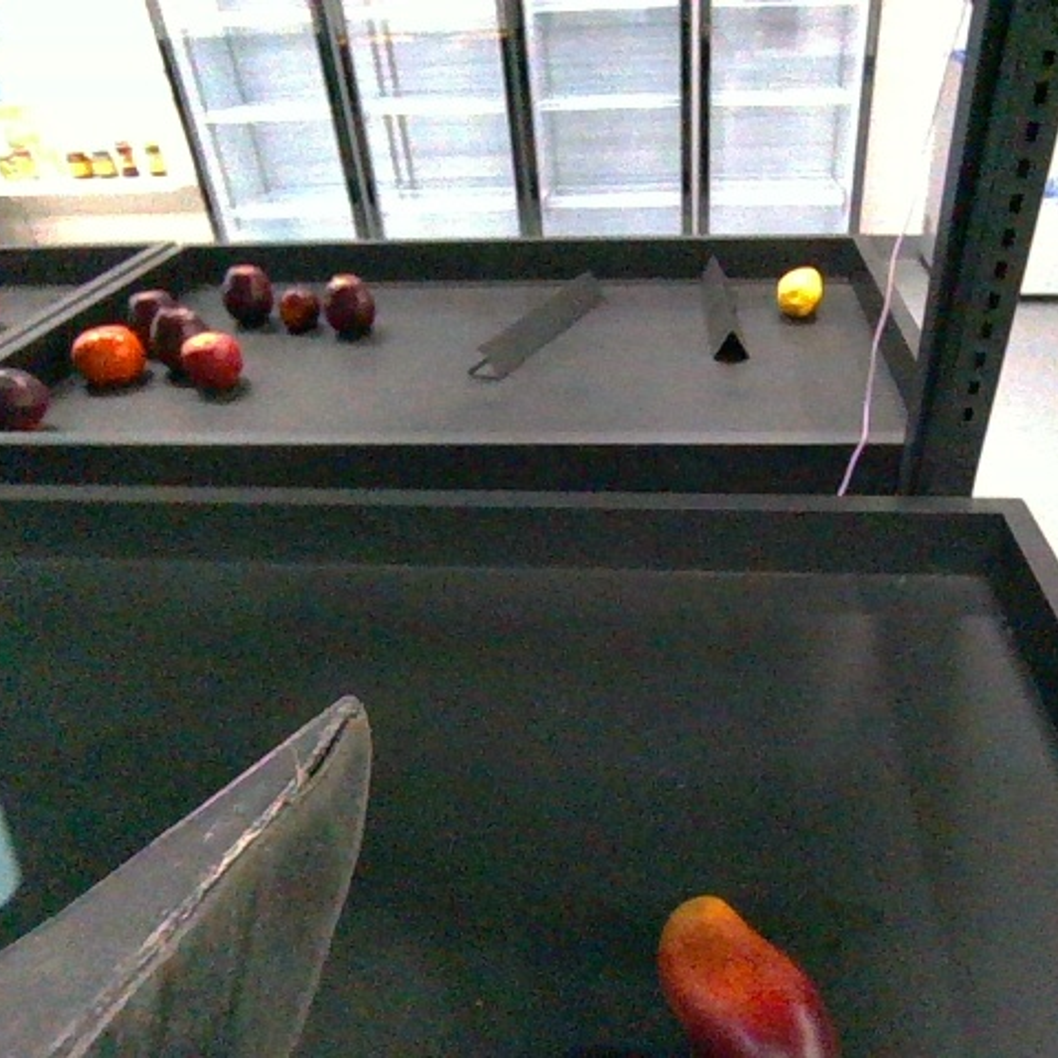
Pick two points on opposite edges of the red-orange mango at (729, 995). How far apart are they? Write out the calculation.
Actual span ≈ 6.5 cm
Endpoints: (680, 1020), (793, 964)
Span in pixels = √((793 - 680)² + (1020 - 964)²) = 126 px
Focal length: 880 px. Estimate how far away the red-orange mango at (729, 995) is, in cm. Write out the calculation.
Depth = focal length · actual span / span in pixels = 880 · 6.5 / 126 = 45.4 cm
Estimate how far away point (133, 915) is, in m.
0.066
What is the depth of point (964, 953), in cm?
50.5
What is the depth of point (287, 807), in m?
0.079
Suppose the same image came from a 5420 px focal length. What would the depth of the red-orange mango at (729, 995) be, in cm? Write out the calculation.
Depth = focal length · actual span / span in pixels = 5420 · 6.5 / 126 = 279.6 cm
